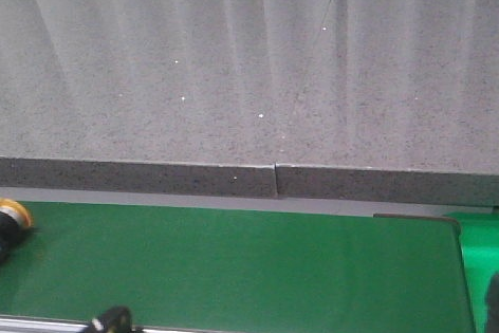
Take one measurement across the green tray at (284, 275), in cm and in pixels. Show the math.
Actual size ≈ 39.2 cm
Opposite edges: (14, 252), (465, 287)
Apparent size = √((465 − 14)² + (287 − 252)²) = 452 px
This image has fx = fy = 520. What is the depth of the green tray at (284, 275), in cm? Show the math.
Depth = focal length × actual size ÷ apparent size = 520 × 39.2 ÷ 452 = 45.1 cm
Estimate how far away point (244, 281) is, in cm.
42.9
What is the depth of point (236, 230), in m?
0.479
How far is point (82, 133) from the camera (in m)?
0.598
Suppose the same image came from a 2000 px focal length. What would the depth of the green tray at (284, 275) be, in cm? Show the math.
Depth = focal length × actual size ÷ apparent size = 2000 × 39.2 ÷ 452 = 173.5 cm
